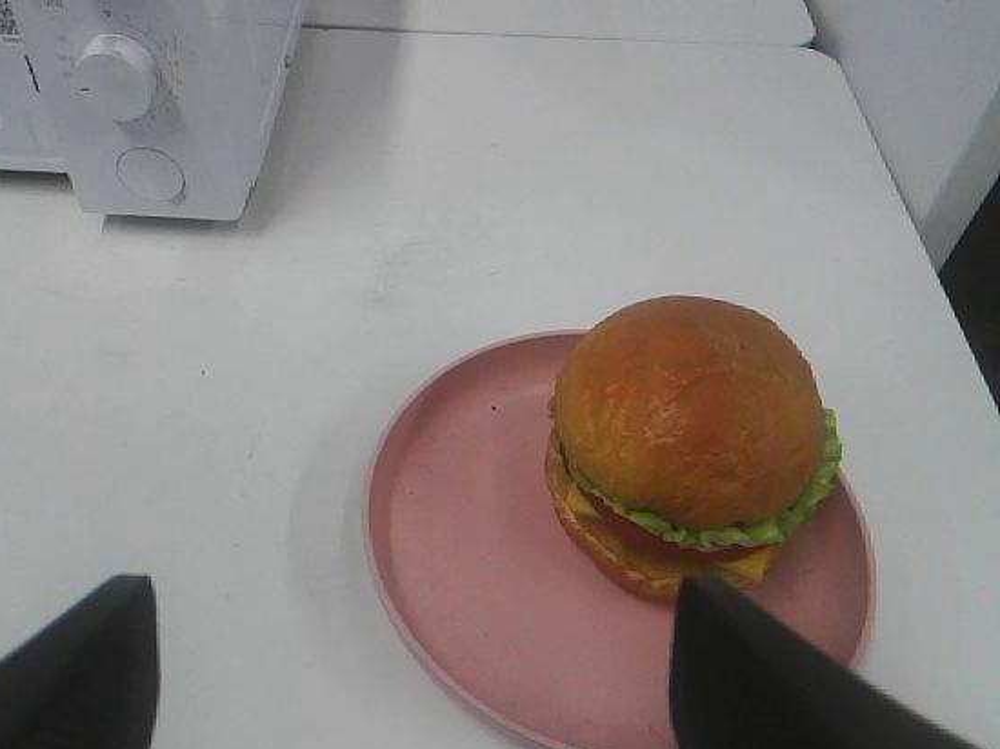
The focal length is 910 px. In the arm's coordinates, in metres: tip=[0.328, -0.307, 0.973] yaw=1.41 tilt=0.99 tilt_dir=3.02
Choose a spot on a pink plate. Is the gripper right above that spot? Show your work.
Pink plate: at (464, 548)
Where the gripper would land: below the picture
Offset right in the picture ≈ 0.015 m
Offset up in the picture ≈ 0.135 m
Picture right, in the arm's axes = (cos(yaw), sin(yaw)) = (cos(1.41), sin(1.41)) = (0.160, 0.987)
Picture up, in the arm's axes = (-sin(yaw), cos(yaw)) = (-0.987, 0.160)
Move = offset right × picture right + offset up × picture up = 0.015 × (0.160, 0.987) + 0.135 × (-0.987, 0.160) = (-0.131, 0.036) m
Target = tip + move = (0.328, -0.307) + (-0.131, 0.036) = (0.197, -0.271) m
Length of the move = √((-0.131)² + 0.036²) = 0.136 m
Lined up (within 0.02 m)? 0.136 ≥ 0.02, so no
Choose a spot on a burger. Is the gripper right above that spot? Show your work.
Burger: at (690, 446)
Where the gripper would land: below the picture
Offset right in the picture ≈ 0.091 m
Offset up in the picture ≈ 0.126 m
Picture right, in the arm's axes = (cos(yaw), sin(yaw)) = (cos(1.41), sin(1.41)) = (0.160, 0.987)
Picture up, in the arm's axes = (-sin(yaw), cos(yaw)) = (-0.987, 0.160)
Move = offset right × picture right + offset up × picture up = 0.091 × (0.160, 0.987) + 0.126 × (-0.987, 0.160) = (-0.110, 0.110) m
Target = tip + move = (0.328, -0.307) + (-0.110, 0.110) = (0.218, -0.197) m
Length of the move = √((-0.110)² + 0.110²) = 0.156 m
Lined up (within 0.02 m)? 0.156 ≥ 0.02, so no
